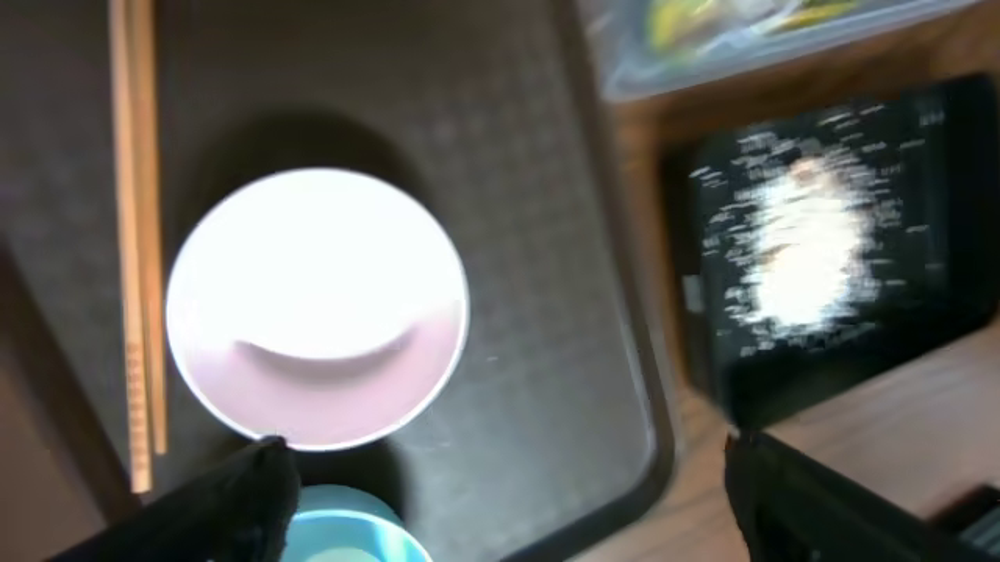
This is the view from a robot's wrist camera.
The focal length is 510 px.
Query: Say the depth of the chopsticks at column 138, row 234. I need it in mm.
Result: 225 millimeters.
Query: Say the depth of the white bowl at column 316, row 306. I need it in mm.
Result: 253 millimeters.
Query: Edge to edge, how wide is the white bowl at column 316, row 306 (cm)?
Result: 12.6 centimeters.
